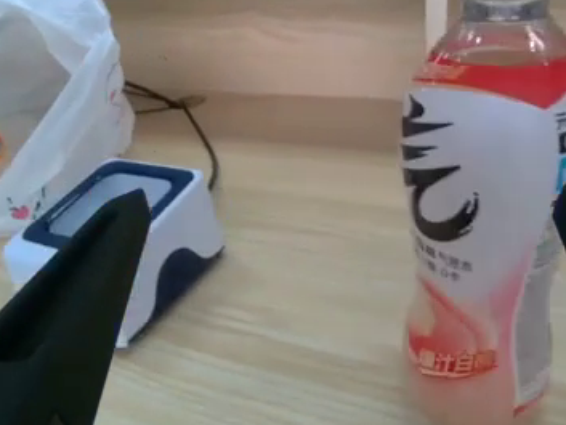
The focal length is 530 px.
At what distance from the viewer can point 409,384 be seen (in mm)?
277

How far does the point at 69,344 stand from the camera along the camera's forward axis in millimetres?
84

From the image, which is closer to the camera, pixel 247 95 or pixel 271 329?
pixel 271 329

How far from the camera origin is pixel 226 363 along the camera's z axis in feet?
1.016

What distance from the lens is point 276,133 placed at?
561 mm

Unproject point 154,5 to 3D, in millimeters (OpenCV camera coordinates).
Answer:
(-158, -257, 671)

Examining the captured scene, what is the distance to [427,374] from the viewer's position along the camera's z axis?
0.745 ft

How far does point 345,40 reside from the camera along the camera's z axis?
0.582 m

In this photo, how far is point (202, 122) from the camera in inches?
24.47

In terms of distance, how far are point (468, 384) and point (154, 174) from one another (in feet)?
0.813

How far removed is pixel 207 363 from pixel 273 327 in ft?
0.147

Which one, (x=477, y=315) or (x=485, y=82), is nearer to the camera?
(x=485, y=82)

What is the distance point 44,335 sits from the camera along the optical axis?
0.280 ft

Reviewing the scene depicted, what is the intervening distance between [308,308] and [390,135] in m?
0.247

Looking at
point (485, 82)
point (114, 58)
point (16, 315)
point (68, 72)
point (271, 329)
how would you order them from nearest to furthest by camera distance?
1. point (16, 315)
2. point (485, 82)
3. point (271, 329)
4. point (114, 58)
5. point (68, 72)

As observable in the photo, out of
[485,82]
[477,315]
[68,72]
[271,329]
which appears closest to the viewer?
[485,82]

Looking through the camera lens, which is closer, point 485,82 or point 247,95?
point 485,82

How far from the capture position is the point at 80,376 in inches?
3.48

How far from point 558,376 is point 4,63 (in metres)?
0.614

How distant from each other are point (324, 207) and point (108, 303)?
1.107 feet

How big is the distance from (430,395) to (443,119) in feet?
0.444

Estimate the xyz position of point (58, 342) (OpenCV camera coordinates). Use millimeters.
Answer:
(-34, 20, 82)

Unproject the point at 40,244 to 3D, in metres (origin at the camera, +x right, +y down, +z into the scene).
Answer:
(-0.150, 0.020, 0.336)
